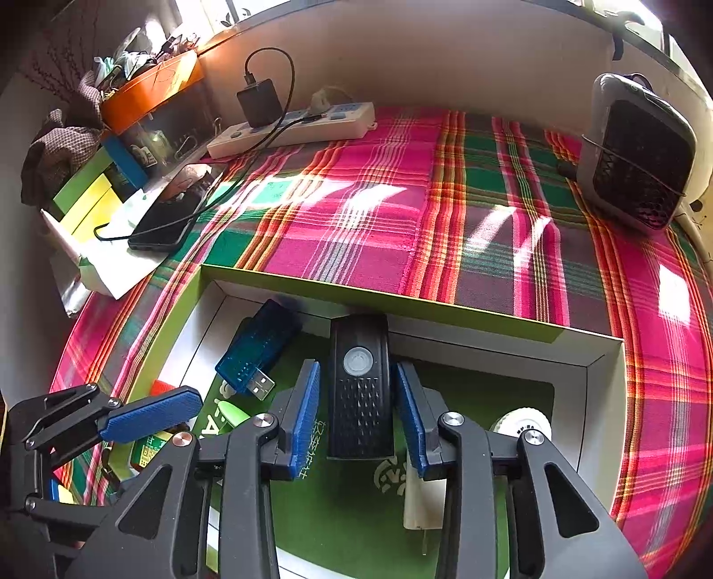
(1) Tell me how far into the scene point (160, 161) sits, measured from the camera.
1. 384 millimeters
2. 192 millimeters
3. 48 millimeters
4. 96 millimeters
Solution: 1. 384 millimeters
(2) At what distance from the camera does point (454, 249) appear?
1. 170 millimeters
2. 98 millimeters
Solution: 1. 170 millimeters
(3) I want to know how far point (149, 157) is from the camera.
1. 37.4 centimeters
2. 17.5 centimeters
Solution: 1. 37.4 centimeters
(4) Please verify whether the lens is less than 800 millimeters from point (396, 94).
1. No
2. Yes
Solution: 2. Yes
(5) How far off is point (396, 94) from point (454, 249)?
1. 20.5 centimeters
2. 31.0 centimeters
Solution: 2. 31.0 centimeters
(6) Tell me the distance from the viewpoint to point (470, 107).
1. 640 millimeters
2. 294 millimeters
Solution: 2. 294 millimeters
